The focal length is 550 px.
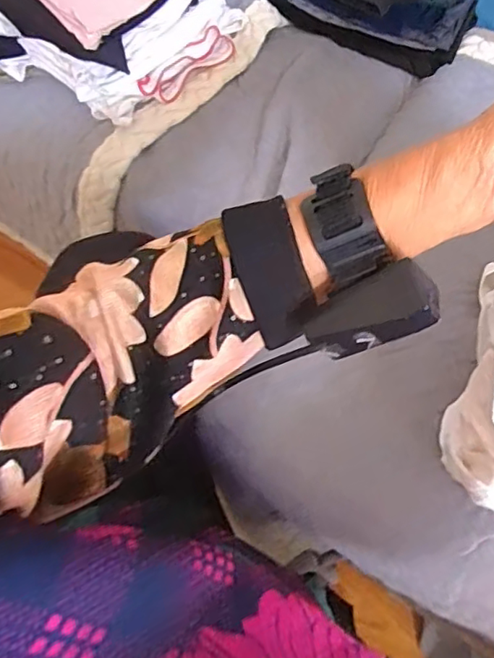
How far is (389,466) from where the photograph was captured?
0.504m

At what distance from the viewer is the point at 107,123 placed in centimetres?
69.1

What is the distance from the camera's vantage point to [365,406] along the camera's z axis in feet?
1.716

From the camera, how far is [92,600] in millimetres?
255

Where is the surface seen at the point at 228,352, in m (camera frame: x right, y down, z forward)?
(-0.005, 0.009, 0.328)

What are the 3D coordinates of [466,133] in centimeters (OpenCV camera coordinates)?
(11.2, -10.0, 25.4)

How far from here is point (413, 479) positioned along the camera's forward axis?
0.495 m

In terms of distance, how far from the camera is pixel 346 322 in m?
0.286

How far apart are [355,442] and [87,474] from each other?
25.8cm

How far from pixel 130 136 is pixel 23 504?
18.93 inches

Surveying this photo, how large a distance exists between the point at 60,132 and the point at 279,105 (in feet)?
0.871

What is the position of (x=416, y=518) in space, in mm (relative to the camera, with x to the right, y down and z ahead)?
(149, 154, 491)

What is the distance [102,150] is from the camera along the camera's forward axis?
672mm

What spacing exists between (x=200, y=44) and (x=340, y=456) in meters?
0.524

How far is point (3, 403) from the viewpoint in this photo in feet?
0.880

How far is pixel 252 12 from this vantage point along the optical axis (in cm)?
68.8
